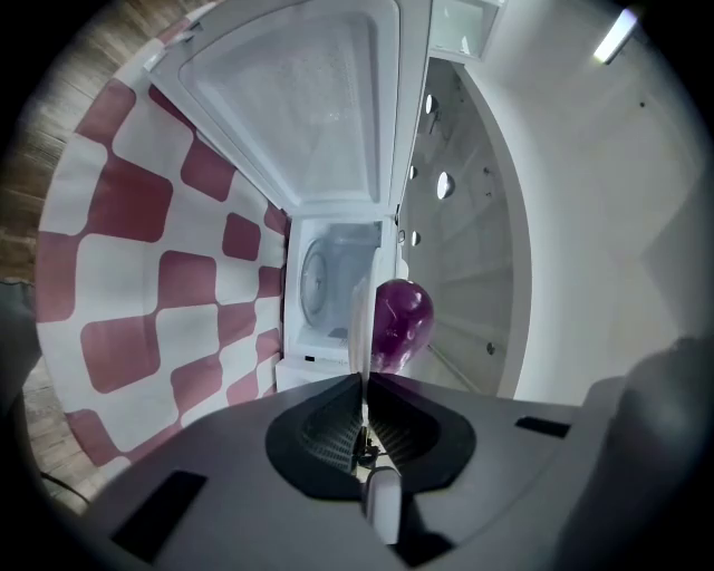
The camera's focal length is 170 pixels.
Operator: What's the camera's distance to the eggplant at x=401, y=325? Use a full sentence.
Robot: The eggplant at x=401, y=325 sits 4.3 in from the camera.
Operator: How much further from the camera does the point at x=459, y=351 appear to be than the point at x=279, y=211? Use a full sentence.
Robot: Subtracting the depth of the point at x=279, y=211 from that of the point at x=459, y=351 gives 122.0 in.
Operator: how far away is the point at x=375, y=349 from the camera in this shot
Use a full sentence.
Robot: The photo places the point at x=375, y=349 at a depth of 4.5 in.
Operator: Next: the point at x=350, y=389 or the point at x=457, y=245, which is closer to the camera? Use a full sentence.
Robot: The point at x=350, y=389 and the point at x=457, y=245 differ in depth, and the closer of them is the point at x=350, y=389.
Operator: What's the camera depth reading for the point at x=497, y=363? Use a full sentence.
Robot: From the look of it, the point at x=497, y=363 is 88.4 in from the camera.
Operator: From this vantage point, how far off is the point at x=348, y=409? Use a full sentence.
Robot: Relative to the camera, the point at x=348, y=409 sits at a depth of 3.4 in.
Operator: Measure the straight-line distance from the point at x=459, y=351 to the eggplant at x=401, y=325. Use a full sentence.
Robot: The point at x=459, y=351 and the eggplant at x=401, y=325 sit about 168.3 in from each other.
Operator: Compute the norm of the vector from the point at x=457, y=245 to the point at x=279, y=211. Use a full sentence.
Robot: The point at x=457, y=245 and the point at x=279, y=211 sit about 175.9 in from each other.
